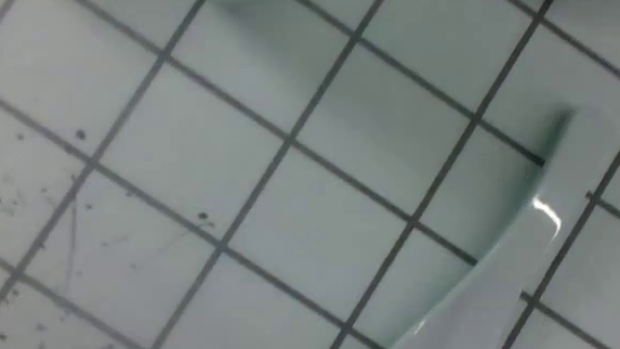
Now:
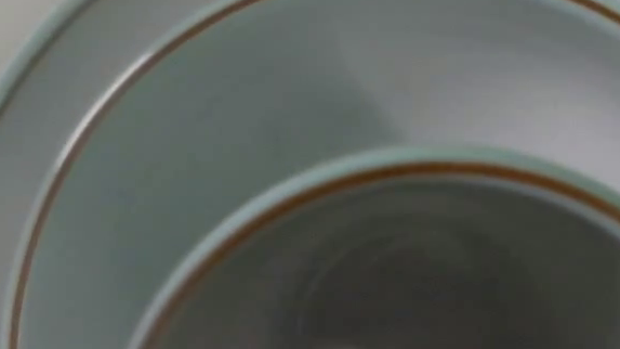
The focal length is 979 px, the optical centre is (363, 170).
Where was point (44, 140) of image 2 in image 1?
out of view
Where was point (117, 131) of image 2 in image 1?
out of view
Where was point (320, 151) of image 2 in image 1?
out of view
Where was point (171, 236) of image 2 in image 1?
out of view
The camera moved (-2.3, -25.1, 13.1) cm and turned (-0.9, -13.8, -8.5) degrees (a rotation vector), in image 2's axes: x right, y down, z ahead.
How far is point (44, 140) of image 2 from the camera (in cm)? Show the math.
In image 1: out of view, so can't triangulate
Depth by eye ≈ 19.5 cm
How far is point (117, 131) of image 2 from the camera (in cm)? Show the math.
In image 1: out of view, so can't triangulate
Depth by eye ≈ 16.1 cm
